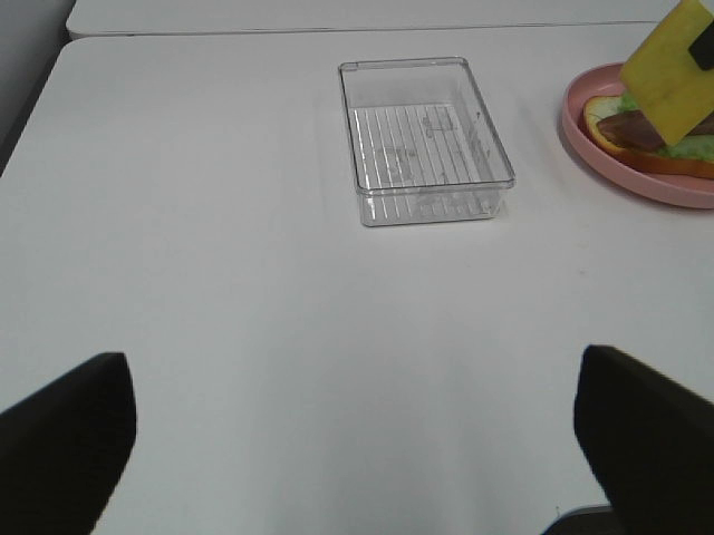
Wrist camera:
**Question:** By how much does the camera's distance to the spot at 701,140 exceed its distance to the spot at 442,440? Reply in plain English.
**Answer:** The distance from the camera to the spot at 701,140 exceeds that to the spot at 442,440 by 163mm.

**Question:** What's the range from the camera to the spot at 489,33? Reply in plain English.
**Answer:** The range from the camera to the spot at 489,33 is 699mm.

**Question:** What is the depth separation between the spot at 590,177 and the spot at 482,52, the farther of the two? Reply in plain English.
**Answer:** The range offset of the spot at 482,52 beyond the spot at 590,177 is 140mm.

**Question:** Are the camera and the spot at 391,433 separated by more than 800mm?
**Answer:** No

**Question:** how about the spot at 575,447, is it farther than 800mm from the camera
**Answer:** No

